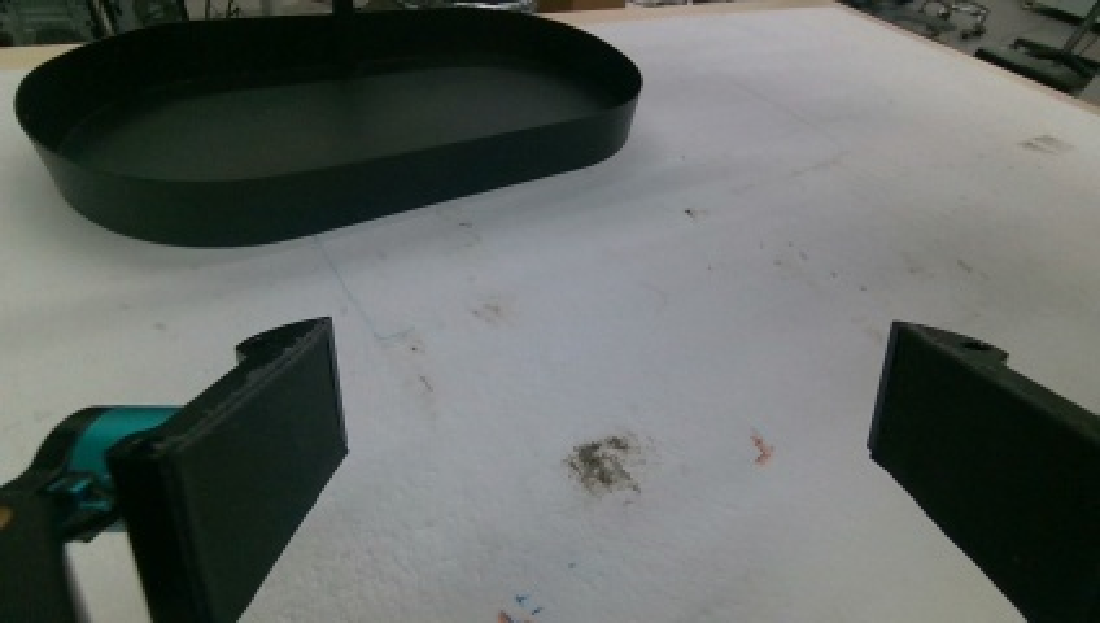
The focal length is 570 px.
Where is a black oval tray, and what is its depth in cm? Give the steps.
Position in the image: (227, 133)
Opposite edges: (37, 145), (635, 105)
Size in pixels = √((635 − 37)² + (145 − 105)²) = 599 px
True size ≈ 27.3 cm
Distance = focal length × true size ÷ size in pixels = 570 × 27.3 ÷ 599 = 26.0 cm
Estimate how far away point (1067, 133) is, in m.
0.455
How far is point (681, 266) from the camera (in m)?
0.255
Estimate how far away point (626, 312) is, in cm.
22.8
